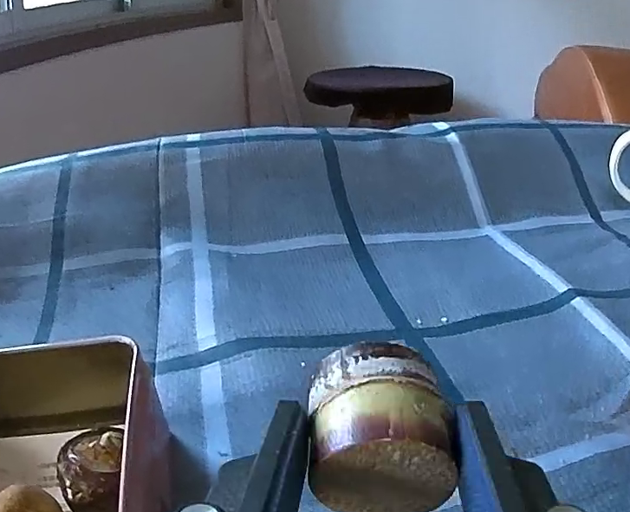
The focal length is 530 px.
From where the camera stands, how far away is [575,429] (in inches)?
7.95

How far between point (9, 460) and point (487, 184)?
37.0cm

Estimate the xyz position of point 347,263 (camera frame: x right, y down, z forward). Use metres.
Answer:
(0.020, 0.005, 0.339)

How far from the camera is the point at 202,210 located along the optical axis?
370 millimetres

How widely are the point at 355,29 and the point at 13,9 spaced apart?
1.677 meters

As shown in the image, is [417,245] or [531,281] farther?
[417,245]

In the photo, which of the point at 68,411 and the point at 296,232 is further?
the point at 296,232

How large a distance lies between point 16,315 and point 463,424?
295mm

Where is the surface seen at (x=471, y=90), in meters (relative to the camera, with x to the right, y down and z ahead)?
(0.733, -0.799, 2.387)

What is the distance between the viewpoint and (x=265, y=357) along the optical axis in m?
0.255

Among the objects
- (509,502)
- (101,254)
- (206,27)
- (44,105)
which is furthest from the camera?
(206,27)

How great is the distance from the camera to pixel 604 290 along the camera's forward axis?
11.82 inches

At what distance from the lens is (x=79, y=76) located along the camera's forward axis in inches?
55.86

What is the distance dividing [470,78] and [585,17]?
63.6cm

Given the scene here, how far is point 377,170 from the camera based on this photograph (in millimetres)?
401

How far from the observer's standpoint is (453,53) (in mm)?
2336

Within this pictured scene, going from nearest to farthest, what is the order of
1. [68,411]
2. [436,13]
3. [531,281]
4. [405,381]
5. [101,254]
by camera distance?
[405,381] < [68,411] < [531,281] < [101,254] < [436,13]

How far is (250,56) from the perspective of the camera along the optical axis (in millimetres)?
2347

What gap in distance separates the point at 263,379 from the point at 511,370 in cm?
11.9

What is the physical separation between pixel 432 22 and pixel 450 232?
2253mm

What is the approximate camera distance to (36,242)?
34.3cm

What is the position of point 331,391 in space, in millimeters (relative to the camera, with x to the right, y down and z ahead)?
(3, 30, 117)

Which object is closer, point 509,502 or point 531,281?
point 509,502
